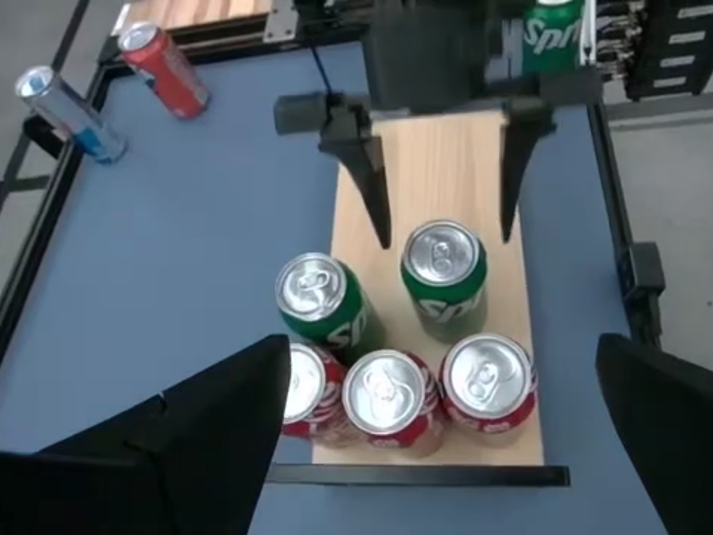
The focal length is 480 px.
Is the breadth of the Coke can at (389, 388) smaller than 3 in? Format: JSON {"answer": true}
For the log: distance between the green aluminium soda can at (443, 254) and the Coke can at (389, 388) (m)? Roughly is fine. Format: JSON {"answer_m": 0.10}
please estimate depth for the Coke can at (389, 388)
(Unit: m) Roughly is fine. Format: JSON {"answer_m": 0.31}
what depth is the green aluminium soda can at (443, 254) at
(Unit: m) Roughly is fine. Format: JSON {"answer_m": 0.34}
